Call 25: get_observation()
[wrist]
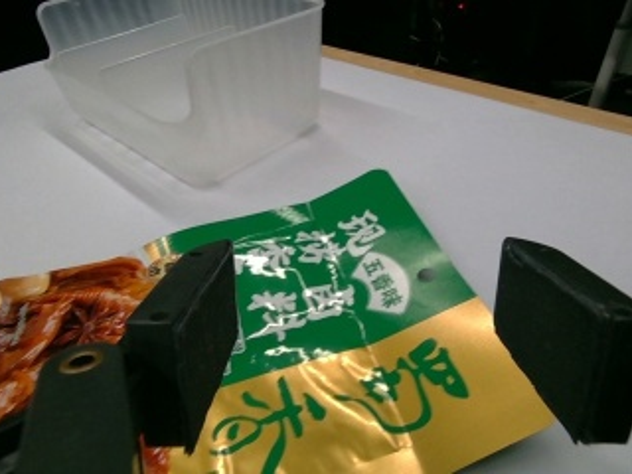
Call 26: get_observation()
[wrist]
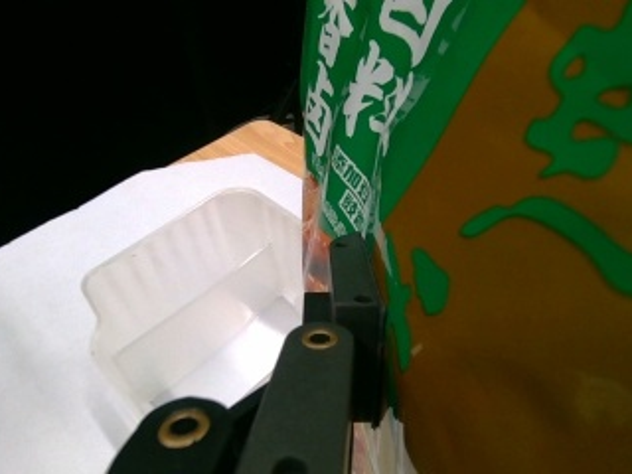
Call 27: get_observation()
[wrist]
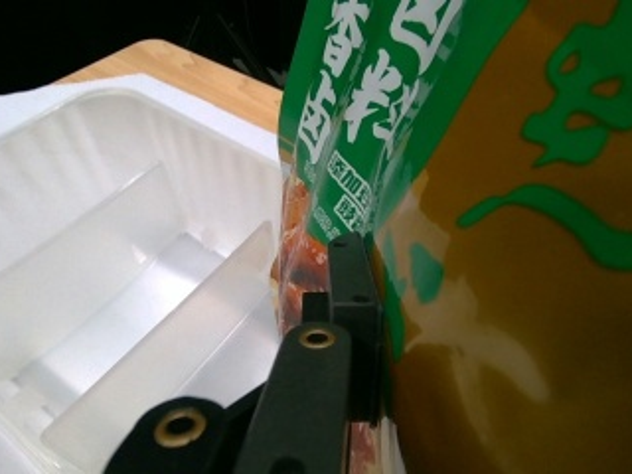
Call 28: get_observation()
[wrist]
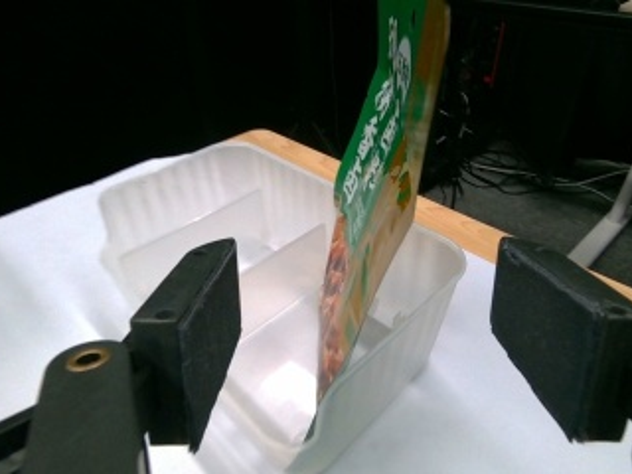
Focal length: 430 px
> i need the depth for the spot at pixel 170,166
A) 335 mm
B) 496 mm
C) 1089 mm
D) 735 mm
A
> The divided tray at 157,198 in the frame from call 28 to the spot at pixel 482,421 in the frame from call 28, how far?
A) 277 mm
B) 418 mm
A
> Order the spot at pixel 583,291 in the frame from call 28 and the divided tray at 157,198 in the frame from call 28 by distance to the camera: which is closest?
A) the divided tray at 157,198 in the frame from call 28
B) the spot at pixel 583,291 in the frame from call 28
B
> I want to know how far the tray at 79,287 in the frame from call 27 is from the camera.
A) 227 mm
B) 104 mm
A
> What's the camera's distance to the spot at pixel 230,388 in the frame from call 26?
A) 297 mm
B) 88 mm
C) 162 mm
A
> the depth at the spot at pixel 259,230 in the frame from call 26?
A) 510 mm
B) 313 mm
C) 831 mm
B
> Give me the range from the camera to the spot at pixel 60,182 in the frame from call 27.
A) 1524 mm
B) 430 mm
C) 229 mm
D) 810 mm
C
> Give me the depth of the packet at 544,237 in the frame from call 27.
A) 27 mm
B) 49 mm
B
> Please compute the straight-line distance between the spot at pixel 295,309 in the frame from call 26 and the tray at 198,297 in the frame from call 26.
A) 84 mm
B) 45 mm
A
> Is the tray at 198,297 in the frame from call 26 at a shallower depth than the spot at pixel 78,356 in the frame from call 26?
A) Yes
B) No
A
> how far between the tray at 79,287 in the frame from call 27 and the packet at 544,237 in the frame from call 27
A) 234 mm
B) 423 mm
A
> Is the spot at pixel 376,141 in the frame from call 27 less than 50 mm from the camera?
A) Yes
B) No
B
